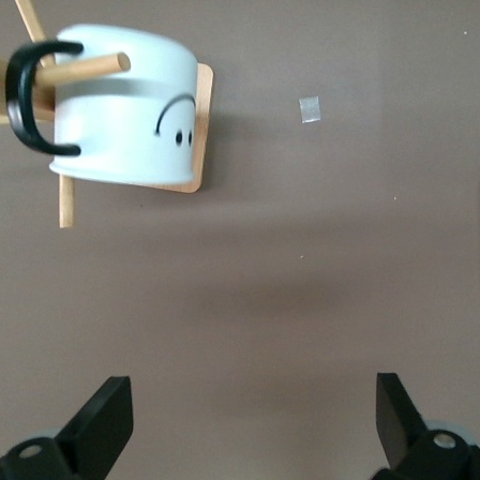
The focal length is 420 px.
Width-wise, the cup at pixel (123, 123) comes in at 10.5 centimetres.
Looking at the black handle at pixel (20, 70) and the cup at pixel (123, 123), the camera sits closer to the black handle.
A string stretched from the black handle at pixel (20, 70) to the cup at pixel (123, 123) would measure 5.6 centimetres.
